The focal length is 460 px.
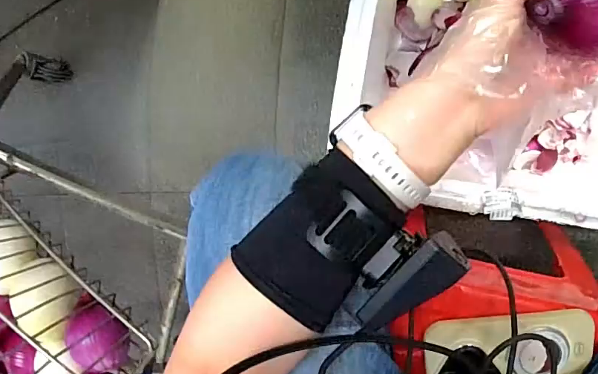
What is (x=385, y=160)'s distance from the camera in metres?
0.238

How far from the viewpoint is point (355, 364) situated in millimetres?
330

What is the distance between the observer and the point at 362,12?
526 mm

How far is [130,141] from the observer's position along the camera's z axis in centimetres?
99.0

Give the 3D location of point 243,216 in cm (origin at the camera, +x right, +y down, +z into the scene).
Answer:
(-3.9, 1.9, 31.1)

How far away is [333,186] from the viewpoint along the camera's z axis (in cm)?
24.5

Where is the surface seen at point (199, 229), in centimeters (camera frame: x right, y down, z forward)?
(-7.5, 2.8, 33.2)

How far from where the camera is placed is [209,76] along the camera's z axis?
3.051ft

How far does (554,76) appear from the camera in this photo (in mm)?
256

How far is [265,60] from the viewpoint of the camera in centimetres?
90.1

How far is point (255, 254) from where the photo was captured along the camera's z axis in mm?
259

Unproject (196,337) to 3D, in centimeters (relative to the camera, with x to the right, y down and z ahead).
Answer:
(-6.7, 8.7, 26.3)
